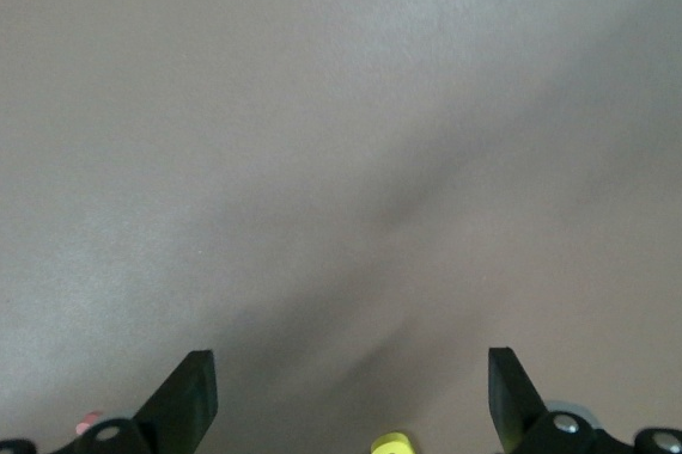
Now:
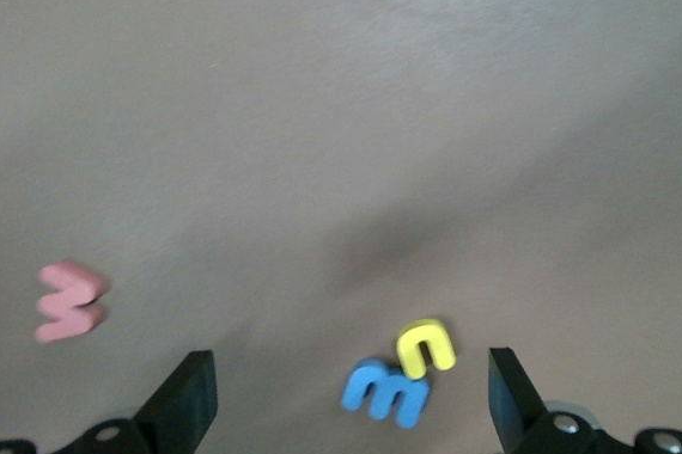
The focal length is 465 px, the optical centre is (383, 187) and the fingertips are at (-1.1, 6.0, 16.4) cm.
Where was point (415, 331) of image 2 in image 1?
[384, 446]
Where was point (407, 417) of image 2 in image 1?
out of view
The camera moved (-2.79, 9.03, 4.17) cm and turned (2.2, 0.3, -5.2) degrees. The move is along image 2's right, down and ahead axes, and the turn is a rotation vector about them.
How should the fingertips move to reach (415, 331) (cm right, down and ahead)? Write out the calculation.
In image 1: (384, 446)
Lens distortion: small
Corrected for the turn = (384, 446) rotated by (-2.2, -0.3, 5.2) degrees = (357, 469)
Parallax in y = 469 − 331 = 138 px
Pixels from centre = 469 − 187 = 282 px
Depth = (focal length × move down − pixels from centre × move ahead) / parallax = (465 × 9.03 − 282 × 4.17) / 138 = (4198.95 − 1175.94) / 138 = 3023.01 / 138 = 21.9 cm
Right of the camera = (x − centre x) × depth / focal length = (415 − 383) × 21.9 / 465 = 1.5 cm
Down from the camera = (y − centre y) × depth / focal length = (331 − 187) × 21.9 / 465 = 6.8 cm
Offset = (right, down, depth) − fingertips = (1.5, 6.8, 21.9) − (-1.1, 6.0, 16.4) = (2.6, 0.8, 5.5) cm
Would the fingertips close on that exact spot? no
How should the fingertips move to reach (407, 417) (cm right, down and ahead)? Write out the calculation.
In image 1: out of view, so can't triangulate
Estimated depth ≈ 21.7 cm
Right of the camera ≈ 1.1 cm
Down from the camera ≈ 10.9 cm
Offset = (right, down, depth) − fingertips = (1.1, 10.9, 21.7) − (-1.1, 6.0, 16.4) = (2.2, 4.9, 5.3) cm
Would the fingertips close on that exact spot? no
